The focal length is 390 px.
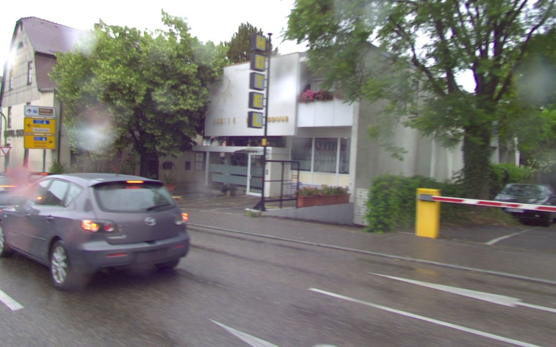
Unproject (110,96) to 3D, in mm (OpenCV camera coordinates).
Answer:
(-8385, -3756, 18918)

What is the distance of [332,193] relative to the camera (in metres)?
15.9

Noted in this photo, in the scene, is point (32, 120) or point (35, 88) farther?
point (35, 88)

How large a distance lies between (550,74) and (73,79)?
68.6 ft

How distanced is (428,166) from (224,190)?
1091 centimetres

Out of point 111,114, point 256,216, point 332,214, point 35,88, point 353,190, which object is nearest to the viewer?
point 256,216

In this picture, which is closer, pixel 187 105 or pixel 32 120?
pixel 187 105

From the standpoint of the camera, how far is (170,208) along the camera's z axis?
16.8 feet

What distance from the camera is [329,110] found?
1807 cm

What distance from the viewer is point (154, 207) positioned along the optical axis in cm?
491

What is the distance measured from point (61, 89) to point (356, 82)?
1706 centimetres

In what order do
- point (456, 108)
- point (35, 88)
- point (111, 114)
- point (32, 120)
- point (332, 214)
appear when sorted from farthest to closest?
point (35, 88) > point (32, 120) > point (111, 114) > point (332, 214) > point (456, 108)

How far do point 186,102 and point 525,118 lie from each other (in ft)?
50.2

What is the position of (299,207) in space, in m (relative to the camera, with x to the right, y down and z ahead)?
(0.84, 1.34, 16.27)

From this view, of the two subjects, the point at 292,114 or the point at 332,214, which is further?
the point at 292,114

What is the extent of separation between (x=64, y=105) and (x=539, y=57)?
898 inches

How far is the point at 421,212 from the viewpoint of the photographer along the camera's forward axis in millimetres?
10865

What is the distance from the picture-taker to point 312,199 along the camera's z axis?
14.7m

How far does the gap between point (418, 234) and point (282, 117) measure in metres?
11.2

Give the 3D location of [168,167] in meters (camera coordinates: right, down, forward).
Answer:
(-9.36, -0.54, 32.83)

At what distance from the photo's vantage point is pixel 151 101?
2035cm

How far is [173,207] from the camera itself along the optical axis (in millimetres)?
5334

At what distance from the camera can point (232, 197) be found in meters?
20.2
